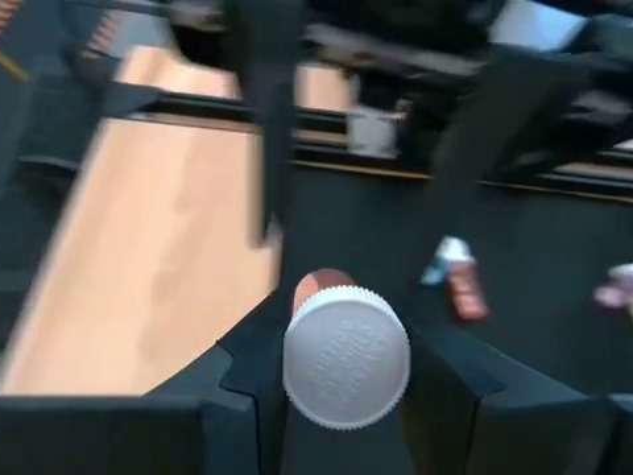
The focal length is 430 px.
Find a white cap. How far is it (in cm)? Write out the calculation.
Pixel: (347, 351)
Opposite edges: (346, 286), (346, 429)
Apparent span = 429 − 286 = 143 px
True span ≈ 2.7 cm
Distance from the camera = focal length × true span ÷ apparent span = 430 × 2.7 ÷ 143 = 8.1 cm
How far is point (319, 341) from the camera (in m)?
0.081
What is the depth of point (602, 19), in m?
0.129
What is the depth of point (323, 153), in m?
0.514
